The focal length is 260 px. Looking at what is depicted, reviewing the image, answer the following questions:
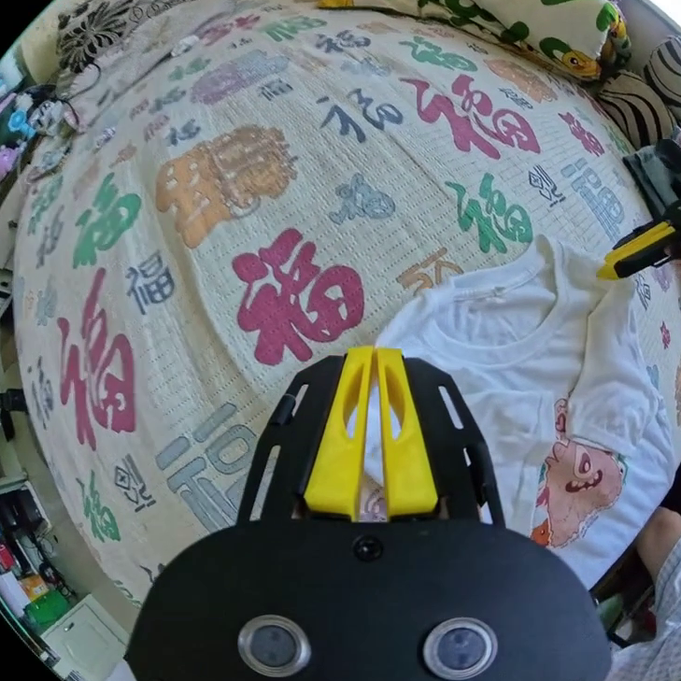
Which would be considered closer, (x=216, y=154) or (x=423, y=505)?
(x=423, y=505)

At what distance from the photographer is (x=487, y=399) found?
0.828 ft

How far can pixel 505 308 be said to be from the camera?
10.32 inches

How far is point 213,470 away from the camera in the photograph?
256 mm

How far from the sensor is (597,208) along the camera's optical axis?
0.28 m

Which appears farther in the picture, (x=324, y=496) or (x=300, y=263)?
(x=300, y=263)

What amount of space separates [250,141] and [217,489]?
1.448 ft

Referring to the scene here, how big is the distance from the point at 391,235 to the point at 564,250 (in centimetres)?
25.5

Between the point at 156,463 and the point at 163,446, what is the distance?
1.12 inches

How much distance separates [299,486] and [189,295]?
28.1cm

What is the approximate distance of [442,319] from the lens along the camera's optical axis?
0.26 meters

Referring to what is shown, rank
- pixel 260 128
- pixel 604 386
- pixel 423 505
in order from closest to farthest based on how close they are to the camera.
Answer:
1. pixel 423 505
2. pixel 604 386
3. pixel 260 128

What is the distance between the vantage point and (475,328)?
0.858 feet

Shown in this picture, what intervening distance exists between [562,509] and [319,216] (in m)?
0.50

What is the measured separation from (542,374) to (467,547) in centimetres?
29.9

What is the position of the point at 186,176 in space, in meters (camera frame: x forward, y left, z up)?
(0.292, 0.220, 0.224)

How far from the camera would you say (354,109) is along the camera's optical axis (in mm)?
300

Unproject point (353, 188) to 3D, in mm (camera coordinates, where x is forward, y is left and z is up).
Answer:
(285, -11, 181)

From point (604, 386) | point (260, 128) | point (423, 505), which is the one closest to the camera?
point (423, 505)

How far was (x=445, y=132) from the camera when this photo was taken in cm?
29.4

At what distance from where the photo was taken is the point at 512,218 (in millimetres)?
274

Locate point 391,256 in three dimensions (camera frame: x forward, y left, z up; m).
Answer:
(0.275, -0.055, 0.092)

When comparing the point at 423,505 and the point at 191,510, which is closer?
the point at 423,505
